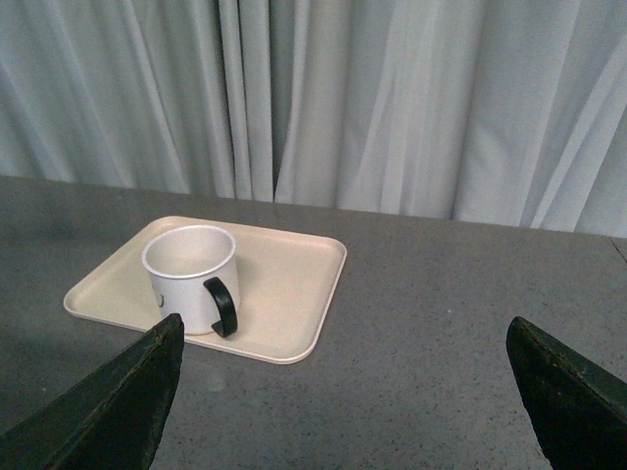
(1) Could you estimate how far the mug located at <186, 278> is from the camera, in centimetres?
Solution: I'd say 37.5 centimetres.
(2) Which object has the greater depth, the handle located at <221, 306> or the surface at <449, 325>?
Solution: The surface at <449, 325> is the more distant one.
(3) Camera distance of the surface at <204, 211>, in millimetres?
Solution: It's 671 millimetres away.
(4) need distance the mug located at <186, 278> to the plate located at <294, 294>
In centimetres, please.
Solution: My estimate is 14.5 centimetres.
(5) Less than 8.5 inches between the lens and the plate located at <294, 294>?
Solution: no
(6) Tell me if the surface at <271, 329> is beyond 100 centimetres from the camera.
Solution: no
